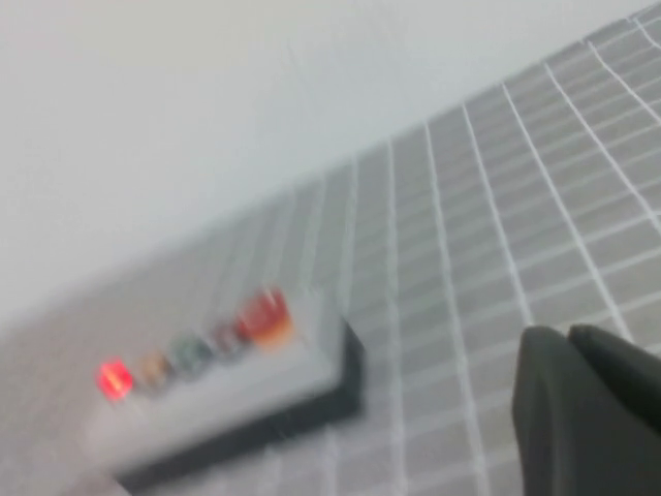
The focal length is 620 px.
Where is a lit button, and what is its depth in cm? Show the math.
Location: (115, 379)
Edge pixels: (98, 388), (129, 372)
Apparent size = √((129 - 98)² + (388 - 372)²) = 35 px
True size ≈ 2.7 cm
Depth = focal length · true size / apparent size = 620 · 2.7 / 35 = 47.8 cm
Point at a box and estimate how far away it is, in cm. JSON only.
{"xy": [239, 404], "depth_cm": 40.4}
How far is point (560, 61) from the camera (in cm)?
68.7
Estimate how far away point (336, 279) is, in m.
0.569
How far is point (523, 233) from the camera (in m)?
0.473
